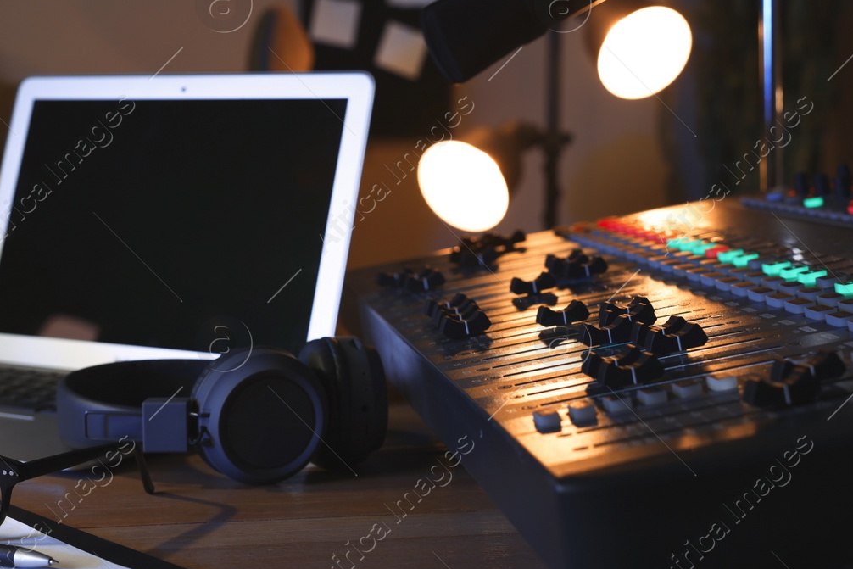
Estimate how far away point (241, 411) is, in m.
0.587
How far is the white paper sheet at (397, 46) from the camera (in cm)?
280.7
